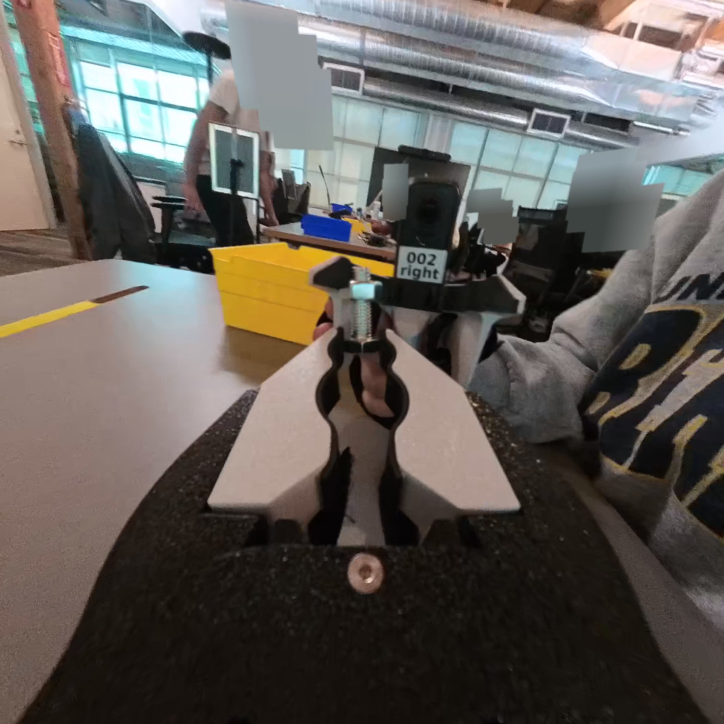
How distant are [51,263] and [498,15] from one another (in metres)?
5.137

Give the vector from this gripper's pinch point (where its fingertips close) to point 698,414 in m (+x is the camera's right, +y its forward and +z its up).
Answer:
(0.221, 0.047, -0.050)

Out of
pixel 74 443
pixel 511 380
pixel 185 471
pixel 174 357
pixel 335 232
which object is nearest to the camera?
pixel 185 471

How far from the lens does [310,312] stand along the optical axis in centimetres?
39.3

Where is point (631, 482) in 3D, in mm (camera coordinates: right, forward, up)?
(208, 235, -94)

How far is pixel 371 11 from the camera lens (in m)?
3.392

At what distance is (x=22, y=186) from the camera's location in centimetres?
345.5

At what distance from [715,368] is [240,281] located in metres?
0.451

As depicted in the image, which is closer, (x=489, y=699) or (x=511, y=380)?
(x=489, y=699)

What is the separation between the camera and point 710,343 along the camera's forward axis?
8.43 inches

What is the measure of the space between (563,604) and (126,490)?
22.7 cm

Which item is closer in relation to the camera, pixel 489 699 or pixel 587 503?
pixel 489 699

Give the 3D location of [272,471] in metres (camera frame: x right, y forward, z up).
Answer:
(-0.021, 0.070, -0.025)

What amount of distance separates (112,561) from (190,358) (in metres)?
0.322

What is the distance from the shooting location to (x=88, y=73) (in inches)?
170.83

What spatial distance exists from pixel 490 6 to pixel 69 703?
5244mm

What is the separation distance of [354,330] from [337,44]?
5579mm

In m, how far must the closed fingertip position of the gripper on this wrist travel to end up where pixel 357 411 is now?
0.164

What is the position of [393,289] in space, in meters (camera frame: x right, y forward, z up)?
(0.022, 0.216, 0.051)

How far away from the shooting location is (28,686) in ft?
0.364

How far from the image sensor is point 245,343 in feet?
1.301

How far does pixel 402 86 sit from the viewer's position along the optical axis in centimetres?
498.1

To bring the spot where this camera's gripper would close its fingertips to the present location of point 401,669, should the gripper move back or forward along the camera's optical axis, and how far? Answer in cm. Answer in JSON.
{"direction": "back", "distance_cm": 11.2}

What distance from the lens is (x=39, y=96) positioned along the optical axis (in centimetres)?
236.9

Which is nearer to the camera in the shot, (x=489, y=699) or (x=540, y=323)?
(x=489, y=699)

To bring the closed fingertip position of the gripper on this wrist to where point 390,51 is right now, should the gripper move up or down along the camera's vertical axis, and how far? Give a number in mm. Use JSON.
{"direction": "up", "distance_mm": 3974}

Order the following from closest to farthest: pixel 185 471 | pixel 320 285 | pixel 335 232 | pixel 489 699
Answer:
1. pixel 489 699
2. pixel 185 471
3. pixel 320 285
4. pixel 335 232
